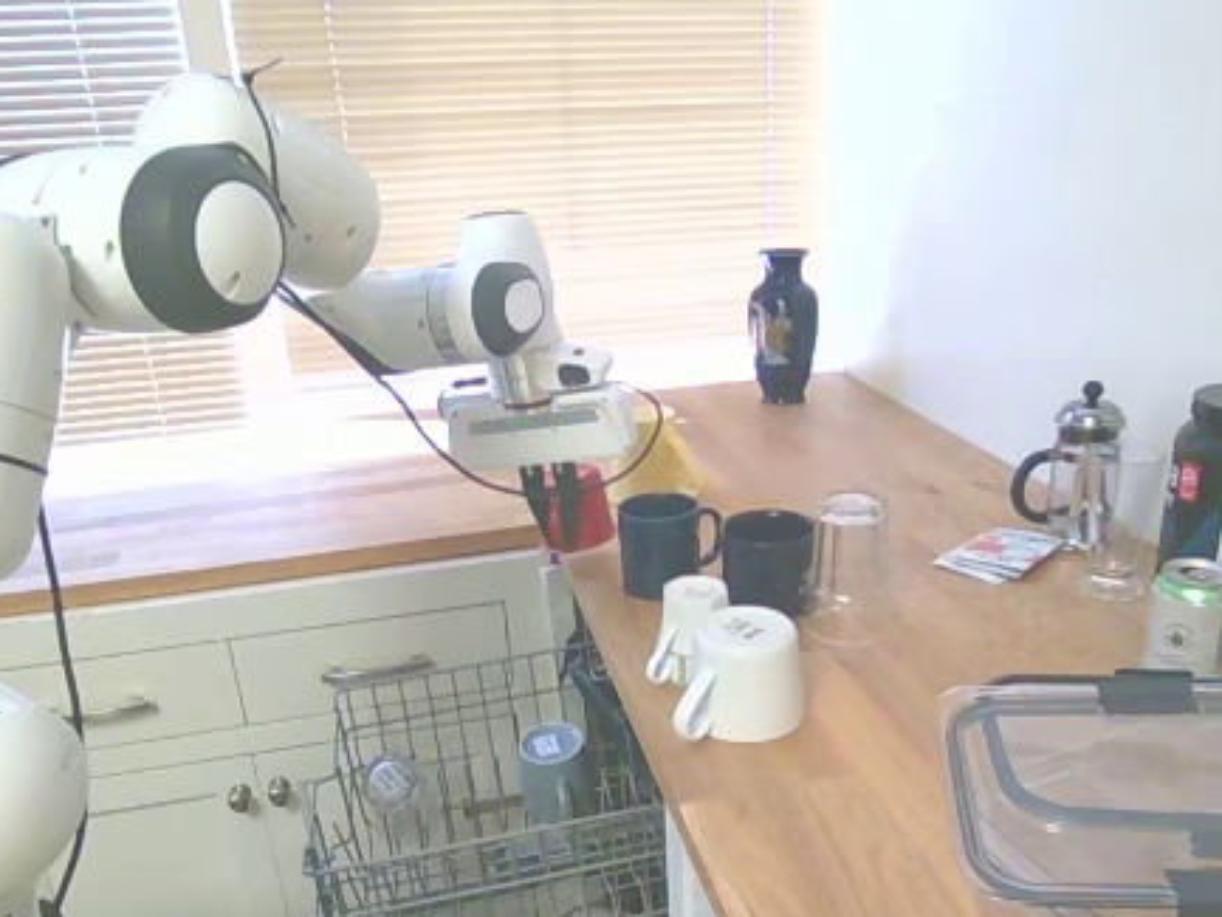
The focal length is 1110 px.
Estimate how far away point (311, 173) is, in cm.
74.5
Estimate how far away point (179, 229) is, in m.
0.600
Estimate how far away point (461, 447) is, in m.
1.168
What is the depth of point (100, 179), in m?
0.615
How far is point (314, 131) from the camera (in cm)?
76.0
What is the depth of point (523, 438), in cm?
114.7
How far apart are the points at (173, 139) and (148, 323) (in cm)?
12.5
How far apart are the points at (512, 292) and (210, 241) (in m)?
0.417
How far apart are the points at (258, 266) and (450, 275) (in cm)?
36.7
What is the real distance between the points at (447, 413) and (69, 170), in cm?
55.3
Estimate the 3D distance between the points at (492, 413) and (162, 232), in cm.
55.9
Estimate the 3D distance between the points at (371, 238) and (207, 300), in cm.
21.8
